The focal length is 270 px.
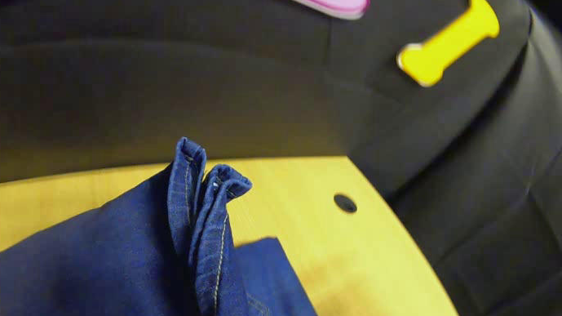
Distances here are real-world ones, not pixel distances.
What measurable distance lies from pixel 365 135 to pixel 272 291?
16.20 inches

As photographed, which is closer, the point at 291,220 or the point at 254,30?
the point at 254,30

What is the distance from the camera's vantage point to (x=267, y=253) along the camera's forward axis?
0.30 metres

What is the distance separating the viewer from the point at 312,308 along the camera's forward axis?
0.846ft

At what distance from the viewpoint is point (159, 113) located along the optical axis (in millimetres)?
265

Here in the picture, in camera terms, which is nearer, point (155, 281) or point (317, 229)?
point (155, 281)

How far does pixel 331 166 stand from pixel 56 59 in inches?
21.30

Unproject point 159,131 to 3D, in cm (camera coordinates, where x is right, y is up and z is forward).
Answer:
(-14.4, 4.2, 29.3)

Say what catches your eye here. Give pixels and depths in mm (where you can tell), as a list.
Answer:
- blue jeans [97, 282]: 139 mm
- wooden table [407, 282]: 399 mm
- hemmed cuffs [203, 191]

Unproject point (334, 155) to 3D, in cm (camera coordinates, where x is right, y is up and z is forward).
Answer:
(12.4, 1.0, 59.8)

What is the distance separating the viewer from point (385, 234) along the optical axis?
0.48m

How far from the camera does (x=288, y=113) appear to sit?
37.4 cm

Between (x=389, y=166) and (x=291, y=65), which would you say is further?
(x=389, y=166)

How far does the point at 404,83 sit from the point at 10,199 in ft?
2.16

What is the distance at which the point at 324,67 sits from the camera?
1.025 feet

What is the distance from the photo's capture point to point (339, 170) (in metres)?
0.59

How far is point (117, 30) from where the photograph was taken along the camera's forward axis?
6.20 inches

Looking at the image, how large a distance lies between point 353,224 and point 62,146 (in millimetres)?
479
